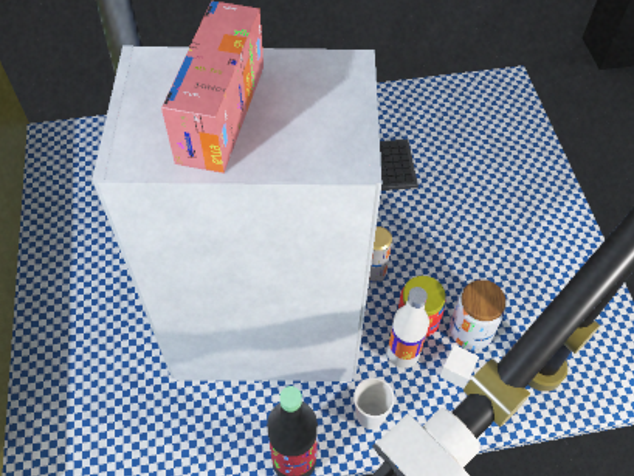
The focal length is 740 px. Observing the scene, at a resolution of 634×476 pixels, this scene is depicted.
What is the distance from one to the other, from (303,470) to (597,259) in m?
0.58

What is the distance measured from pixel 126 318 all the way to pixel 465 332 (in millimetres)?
638

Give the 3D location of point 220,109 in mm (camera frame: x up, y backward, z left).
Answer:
(138, -792, 103)

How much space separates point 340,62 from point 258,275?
312mm

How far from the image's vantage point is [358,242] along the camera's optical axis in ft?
3.15

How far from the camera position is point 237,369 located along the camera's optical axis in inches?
52.16

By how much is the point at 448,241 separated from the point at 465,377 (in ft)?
1.04

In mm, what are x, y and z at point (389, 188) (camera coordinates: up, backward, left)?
(107, -1587, -157)

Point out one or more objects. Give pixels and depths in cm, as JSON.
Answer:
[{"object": "block", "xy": [459, 366], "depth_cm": 133.3}, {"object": "jar", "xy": [478, 313], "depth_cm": 129.5}, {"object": "bottle", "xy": [410, 331], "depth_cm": 125.8}, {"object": "box", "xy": [214, 87], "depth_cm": 79.9}]

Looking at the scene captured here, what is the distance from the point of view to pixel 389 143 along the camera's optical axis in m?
1.64

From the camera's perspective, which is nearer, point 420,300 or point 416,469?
point 416,469

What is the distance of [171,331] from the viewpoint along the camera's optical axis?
3.906 feet

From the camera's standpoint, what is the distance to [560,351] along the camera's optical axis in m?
1.25

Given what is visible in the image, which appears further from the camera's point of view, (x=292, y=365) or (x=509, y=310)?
(x=509, y=310)

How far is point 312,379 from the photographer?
1361mm

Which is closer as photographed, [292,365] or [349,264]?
[349,264]

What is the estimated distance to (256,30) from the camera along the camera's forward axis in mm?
875

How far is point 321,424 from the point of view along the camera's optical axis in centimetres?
132.8
